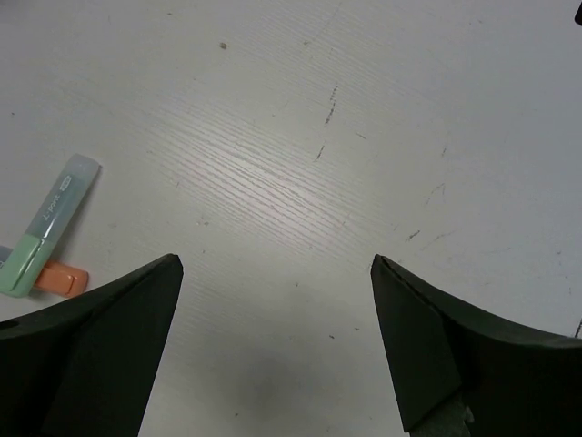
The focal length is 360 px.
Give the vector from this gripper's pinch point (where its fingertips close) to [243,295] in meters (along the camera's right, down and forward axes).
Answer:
(-0.033, 0.042, 0.144)

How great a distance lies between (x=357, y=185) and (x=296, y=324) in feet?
0.420

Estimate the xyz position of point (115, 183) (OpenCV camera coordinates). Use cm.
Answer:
(-14.7, -3.4, 29.7)

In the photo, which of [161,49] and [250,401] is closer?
[250,401]

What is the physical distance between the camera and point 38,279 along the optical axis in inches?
10.64

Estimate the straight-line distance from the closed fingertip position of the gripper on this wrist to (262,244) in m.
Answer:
0.150

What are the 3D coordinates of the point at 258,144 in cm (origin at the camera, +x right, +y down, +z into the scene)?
(-2.8, -6.8, 30.5)

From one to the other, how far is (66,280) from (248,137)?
0.606 ft

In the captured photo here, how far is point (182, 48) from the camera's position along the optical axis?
31.0 cm

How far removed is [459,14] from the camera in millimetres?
325

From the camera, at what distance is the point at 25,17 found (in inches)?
12.04

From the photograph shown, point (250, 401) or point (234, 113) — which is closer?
point (250, 401)

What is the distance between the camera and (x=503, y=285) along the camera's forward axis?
30.5cm

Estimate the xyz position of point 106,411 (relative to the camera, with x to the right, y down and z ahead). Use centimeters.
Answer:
(-4.7, 4.8, 9.1)

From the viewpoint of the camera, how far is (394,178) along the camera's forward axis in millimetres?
308

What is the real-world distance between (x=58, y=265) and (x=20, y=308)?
4.9cm

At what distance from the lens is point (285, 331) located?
0.293 metres

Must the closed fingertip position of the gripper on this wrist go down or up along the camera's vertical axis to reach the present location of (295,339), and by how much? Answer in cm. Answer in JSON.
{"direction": "down", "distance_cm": 7.8}

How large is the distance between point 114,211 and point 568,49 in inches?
17.07

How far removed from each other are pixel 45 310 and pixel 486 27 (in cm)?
39.5

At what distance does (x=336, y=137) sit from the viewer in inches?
12.17

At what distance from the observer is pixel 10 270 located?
0.254 meters

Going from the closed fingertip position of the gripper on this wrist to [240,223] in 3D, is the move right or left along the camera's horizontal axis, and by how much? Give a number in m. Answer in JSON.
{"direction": "left", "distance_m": 0.036}

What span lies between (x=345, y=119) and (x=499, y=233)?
0.168 m
